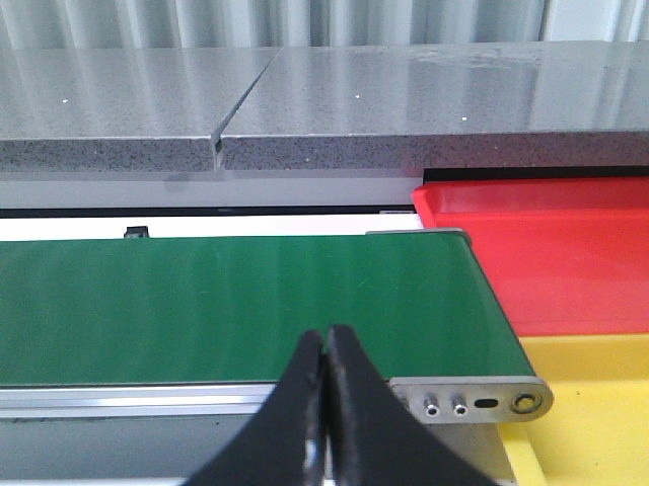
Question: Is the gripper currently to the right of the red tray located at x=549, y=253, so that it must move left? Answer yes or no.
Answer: No.

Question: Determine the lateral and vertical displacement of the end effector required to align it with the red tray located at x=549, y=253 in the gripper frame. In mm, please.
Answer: You'd move 212 mm right and 118 mm down.

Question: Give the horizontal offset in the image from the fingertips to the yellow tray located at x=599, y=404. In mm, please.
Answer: My estimate is 173 mm right.

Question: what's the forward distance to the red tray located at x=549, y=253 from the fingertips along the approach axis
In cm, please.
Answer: Estimated 34.7 cm.

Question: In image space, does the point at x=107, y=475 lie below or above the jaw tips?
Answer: The point at x=107, y=475 appears below the jaw tips in the image.

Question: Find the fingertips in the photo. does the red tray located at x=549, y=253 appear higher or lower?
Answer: The red tray located at x=549, y=253 is higher in the photo.

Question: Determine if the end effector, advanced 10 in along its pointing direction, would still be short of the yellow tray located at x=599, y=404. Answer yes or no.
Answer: No.

